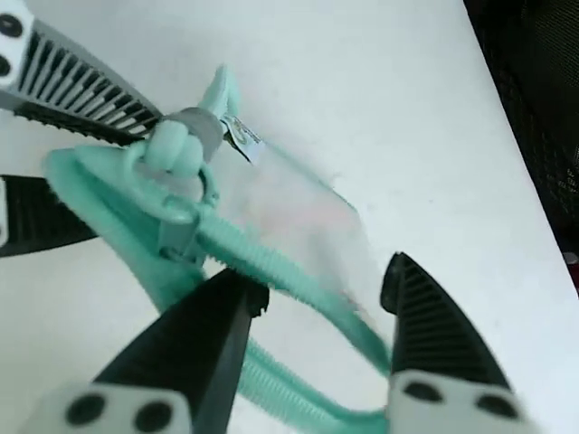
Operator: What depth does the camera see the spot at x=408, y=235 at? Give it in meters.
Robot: 0.370 m.
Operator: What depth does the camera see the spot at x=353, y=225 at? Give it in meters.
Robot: 0.342 m.
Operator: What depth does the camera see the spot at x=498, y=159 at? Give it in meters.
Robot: 0.429 m.
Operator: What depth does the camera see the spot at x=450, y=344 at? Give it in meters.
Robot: 0.091 m.
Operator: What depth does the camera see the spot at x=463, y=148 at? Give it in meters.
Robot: 0.413 m.
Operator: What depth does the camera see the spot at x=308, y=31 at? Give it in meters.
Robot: 0.364 m.
